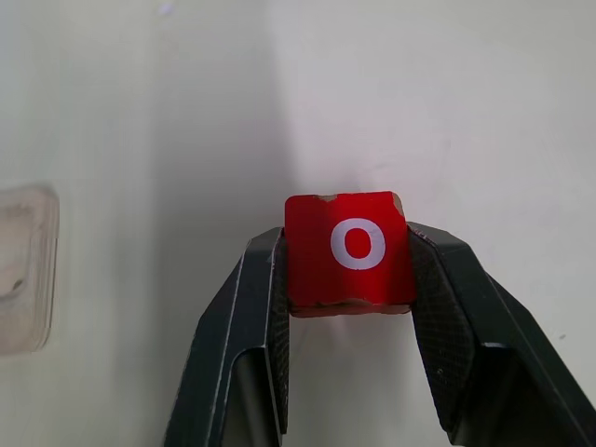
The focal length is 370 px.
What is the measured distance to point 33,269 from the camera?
128 millimetres

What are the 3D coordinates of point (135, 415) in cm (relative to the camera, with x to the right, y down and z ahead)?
(-4.7, 5.8, 10.9)

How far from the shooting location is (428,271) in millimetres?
78

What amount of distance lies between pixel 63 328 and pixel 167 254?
0.136ft

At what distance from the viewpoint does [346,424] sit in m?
0.087

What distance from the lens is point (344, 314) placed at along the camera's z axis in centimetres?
9.5

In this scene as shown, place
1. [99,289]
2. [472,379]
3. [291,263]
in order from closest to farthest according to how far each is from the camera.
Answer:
[472,379], [291,263], [99,289]

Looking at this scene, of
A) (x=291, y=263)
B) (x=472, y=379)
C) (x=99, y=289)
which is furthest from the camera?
(x=99, y=289)

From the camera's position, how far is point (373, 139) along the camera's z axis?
131 millimetres

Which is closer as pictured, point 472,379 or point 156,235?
point 472,379

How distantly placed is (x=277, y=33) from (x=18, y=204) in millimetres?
122

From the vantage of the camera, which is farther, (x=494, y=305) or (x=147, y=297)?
(x=147, y=297)

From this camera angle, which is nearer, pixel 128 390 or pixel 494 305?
pixel 494 305

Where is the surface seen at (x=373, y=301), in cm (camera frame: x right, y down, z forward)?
(1.9, 1.9, 8.9)

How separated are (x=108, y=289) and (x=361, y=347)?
0.282 feet

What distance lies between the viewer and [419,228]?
0.093 metres

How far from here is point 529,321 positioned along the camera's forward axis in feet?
0.200

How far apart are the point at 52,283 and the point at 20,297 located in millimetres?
12

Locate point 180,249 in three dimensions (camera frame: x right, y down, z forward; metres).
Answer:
(-0.039, 0.009, 0.125)

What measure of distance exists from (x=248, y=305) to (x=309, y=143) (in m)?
0.082

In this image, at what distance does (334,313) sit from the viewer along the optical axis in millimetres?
94

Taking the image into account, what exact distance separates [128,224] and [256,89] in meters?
0.071

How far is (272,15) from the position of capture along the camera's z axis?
155 millimetres
